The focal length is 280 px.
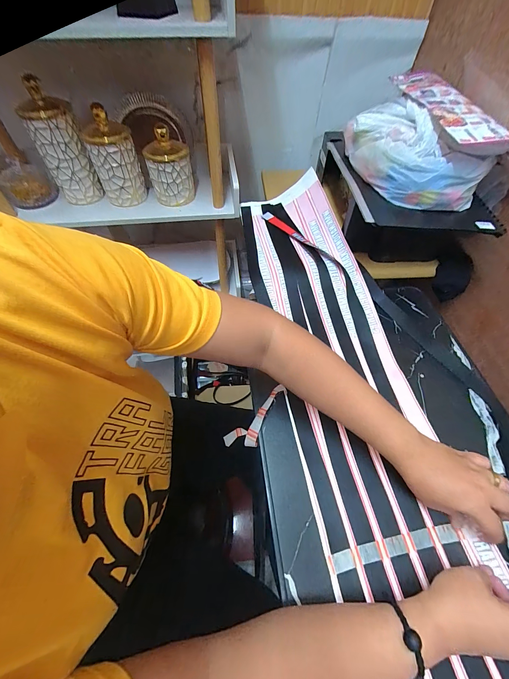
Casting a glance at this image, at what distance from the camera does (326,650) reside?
0.251 metres

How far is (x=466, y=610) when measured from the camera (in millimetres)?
258

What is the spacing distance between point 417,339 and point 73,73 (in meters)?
1.144

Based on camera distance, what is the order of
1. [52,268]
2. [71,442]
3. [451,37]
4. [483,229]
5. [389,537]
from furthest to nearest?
[451,37]
[483,229]
[389,537]
[71,442]
[52,268]

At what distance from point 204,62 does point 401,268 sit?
23.15 inches

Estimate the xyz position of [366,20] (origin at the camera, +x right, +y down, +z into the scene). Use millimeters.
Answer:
(285, -814, 707)

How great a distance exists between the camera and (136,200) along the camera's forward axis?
0.728 metres

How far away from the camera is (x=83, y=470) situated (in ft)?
0.803

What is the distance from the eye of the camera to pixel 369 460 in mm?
386

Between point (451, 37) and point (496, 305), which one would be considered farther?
point (451, 37)

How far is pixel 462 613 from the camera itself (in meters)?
0.257

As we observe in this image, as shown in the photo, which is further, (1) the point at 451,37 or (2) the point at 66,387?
(1) the point at 451,37

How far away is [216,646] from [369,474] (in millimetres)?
249

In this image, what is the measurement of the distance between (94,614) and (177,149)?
0.812 meters

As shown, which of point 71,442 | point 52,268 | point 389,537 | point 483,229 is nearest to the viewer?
point 52,268

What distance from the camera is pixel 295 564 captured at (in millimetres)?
329

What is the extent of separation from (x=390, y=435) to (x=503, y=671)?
0.257 m

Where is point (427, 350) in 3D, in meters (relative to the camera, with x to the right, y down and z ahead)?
(0.315, 0.019, 0.505)

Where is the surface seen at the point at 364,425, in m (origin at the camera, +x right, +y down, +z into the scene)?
(0.131, 0.102, 0.329)

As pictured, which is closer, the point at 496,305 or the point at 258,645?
the point at 258,645

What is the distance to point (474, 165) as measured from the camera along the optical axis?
1.524ft

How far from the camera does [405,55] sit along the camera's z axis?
0.778 m

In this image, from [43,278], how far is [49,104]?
0.721 metres
